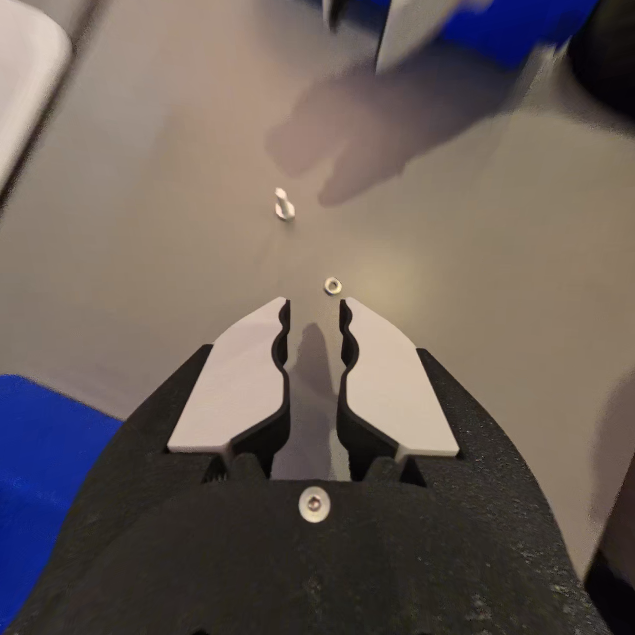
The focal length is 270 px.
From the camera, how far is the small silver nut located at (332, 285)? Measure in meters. 0.232 meters.
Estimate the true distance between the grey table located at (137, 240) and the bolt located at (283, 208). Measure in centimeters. 13.3 centimeters.
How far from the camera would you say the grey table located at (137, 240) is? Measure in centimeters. 23.3 centimeters.
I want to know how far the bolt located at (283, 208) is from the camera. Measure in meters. 0.217 meters.
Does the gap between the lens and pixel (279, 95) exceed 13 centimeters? Yes.
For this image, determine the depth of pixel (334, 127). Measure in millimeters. 236 millimeters.
